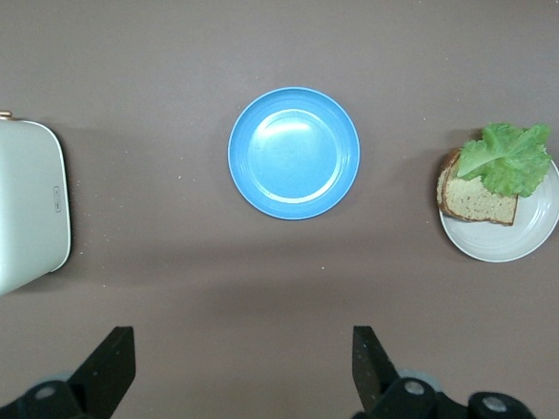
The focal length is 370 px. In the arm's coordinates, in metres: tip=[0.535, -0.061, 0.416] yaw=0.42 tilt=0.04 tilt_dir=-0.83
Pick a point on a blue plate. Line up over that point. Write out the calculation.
Blue plate: pixel (294, 152)
Going straight down, the gripper lands at: (258, 200)
Gap right in the image ≈ 0.057 m
Gap up in the image ≈ 0.073 m
Image right, in the arm's axes = (cos(yaw), sin(yaw)) = (cos(0.42), sin(0.42)) = (0.913, 0.408)
Image up, in the arm's axes = (-sin(yaw), cos(yaw)) = (-0.408, 0.913)
Move = gap right * image right + gap up * image up = 0.057 * (0.913, 0.408) + 0.073 * (-0.408, 0.913) = (0.022, 0.090) m
New position = tip + move = (0.535, -0.061) + (0.022, 0.090) = (0.557, 0.029) m
Length of the move = sqrt(0.022^2 + 0.090^2) = 0.093 m
Lined up before the move (within 0.02 m)? 0.093 >= 0.02, so no
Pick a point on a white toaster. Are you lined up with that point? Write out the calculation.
White toaster: pixel (13, 194)
Going straight down, the gripper lands at: (258, 200)
Gap right in the image ≈ -0.291 m
Gap up in the image ≈ 0.033 m
Image right, in the arm's axes = (cos(yaw), sin(yaw)) = (cos(0.42), sin(0.42)) = (0.913, 0.408)
Image up, in the arm's axes = (-sin(yaw), cos(yaw)) = (-0.408, 0.913)
Move = gap right * image right + gap up * image up = -0.291 * (0.913, 0.408) + 0.033 * (-0.408, 0.913) = (-0.279, -0.089) m
New position = tip + move = (0.535, -0.061) + (-0.279, -0.089) = (0.256, -0.150) m
Length of the move = sqrt((-0.279)^2 + (-0.089)^2) = 0.293 m
Lined up (within 0.02 m)? 0.293 >= 0.02, so no
